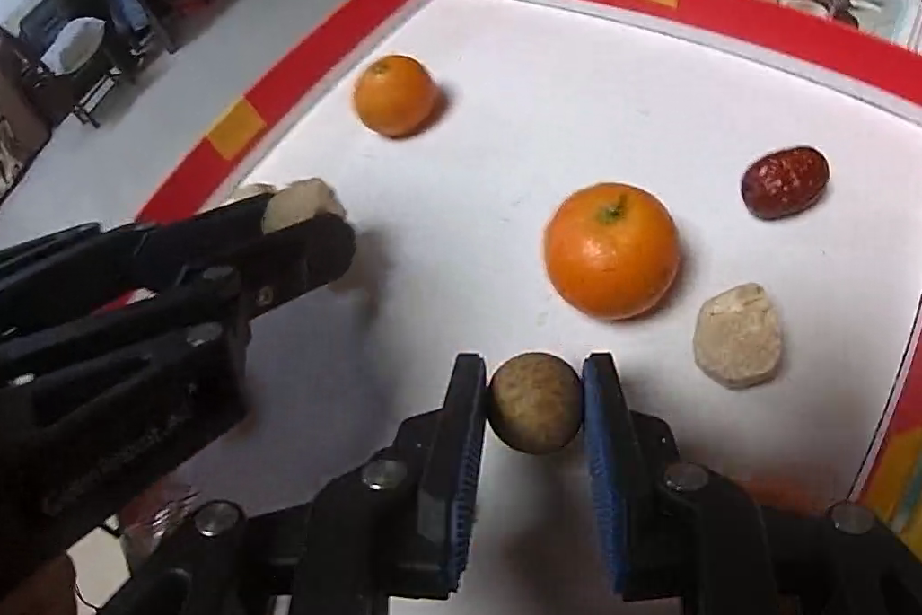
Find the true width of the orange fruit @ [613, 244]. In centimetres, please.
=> 3.4 centimeters.
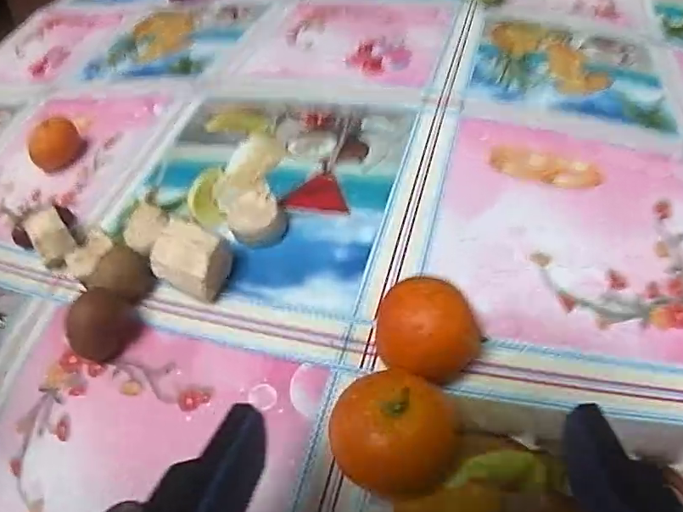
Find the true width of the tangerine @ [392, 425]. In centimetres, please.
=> 3.4 centimeters.
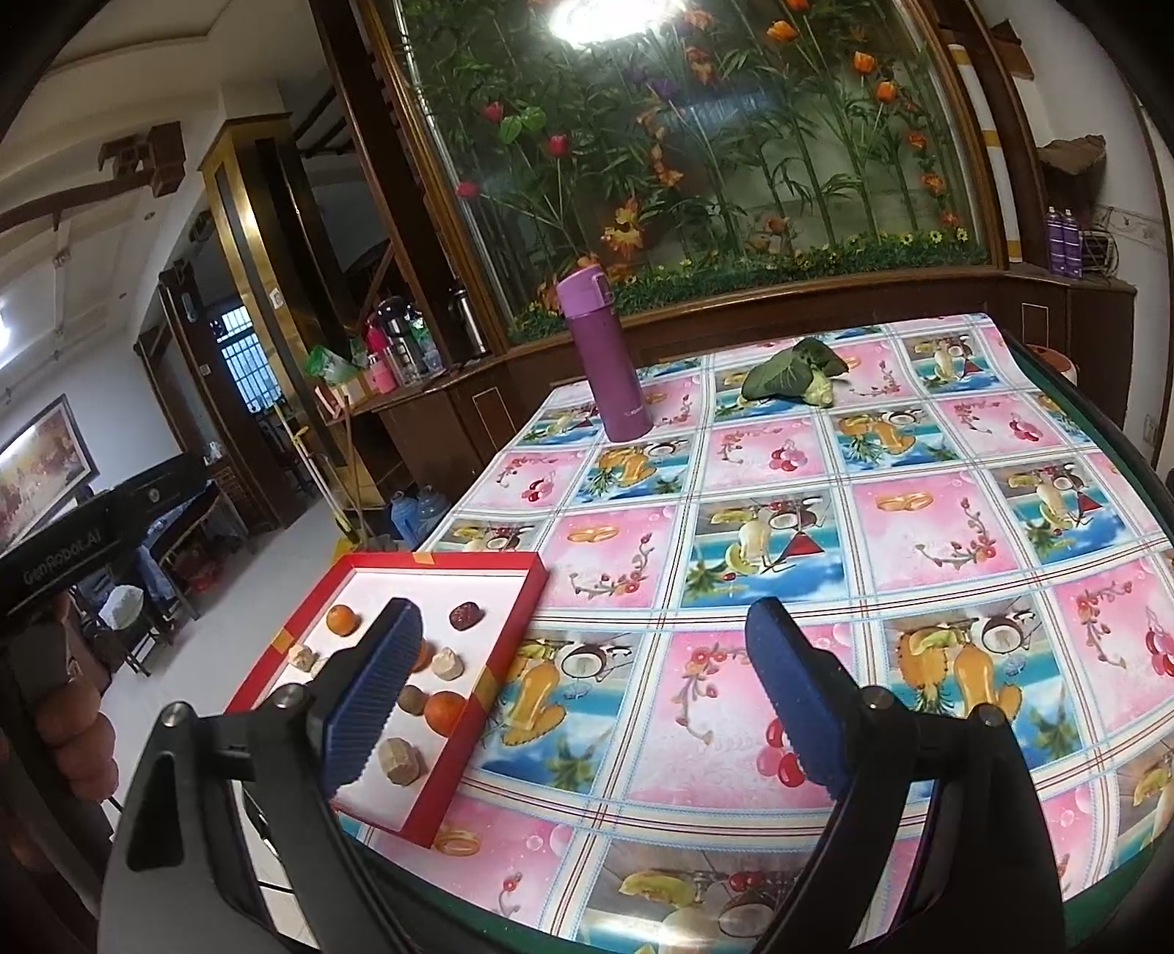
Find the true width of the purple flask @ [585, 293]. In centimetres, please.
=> 5.7 centimeters.
